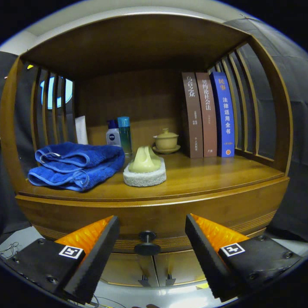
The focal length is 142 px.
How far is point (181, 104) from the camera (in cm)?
41.5
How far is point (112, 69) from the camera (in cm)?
39.4
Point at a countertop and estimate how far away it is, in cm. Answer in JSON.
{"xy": [209, 176], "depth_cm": 22.8}
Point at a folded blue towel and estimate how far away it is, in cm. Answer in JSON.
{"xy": [75, 166], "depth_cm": 23.1}
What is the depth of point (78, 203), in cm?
17.8
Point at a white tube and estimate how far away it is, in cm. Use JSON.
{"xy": [81, 129], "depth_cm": 42.0}
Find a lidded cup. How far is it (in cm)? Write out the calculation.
Location: (166, 141)
Edges: (154, 141), (177, 141)
Span in the image = 177 - 154 = 23 px
True span ≈ 6.9 cm
Depth = focal length * true span / span in the image = 142 * 6.9 / 23 = 42.6 cm
